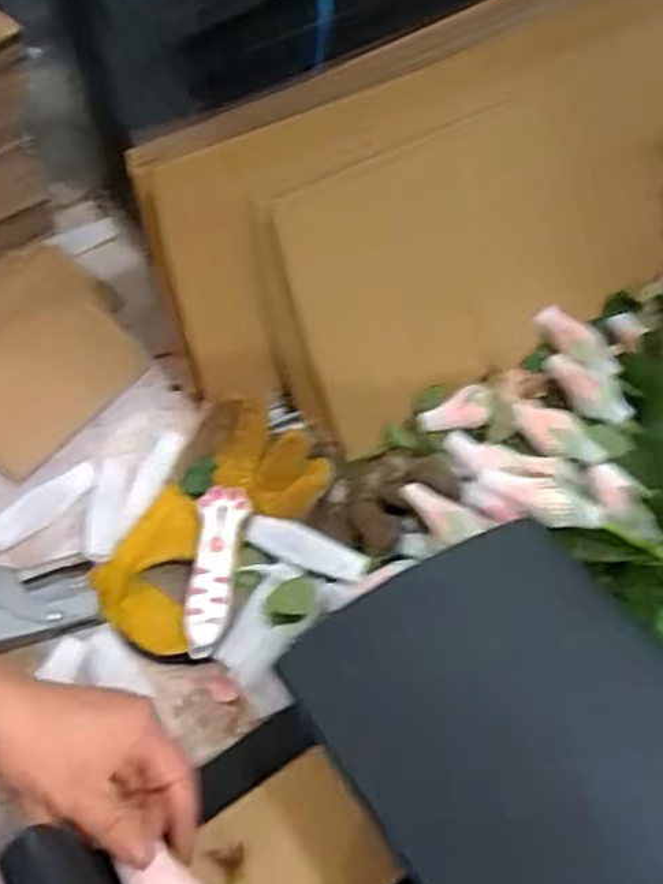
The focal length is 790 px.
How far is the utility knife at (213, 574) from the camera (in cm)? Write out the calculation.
Opposite edges: (228, 488), (204, 662)
Real span across the view: about 12.5 cm
Apparent span = sqrt((228 - 204)^2 + (662 - 488)^2) = 176 px
Distance = focal length * real span / apparent span = 790 * 12.5 / 176 = 56.1 cm
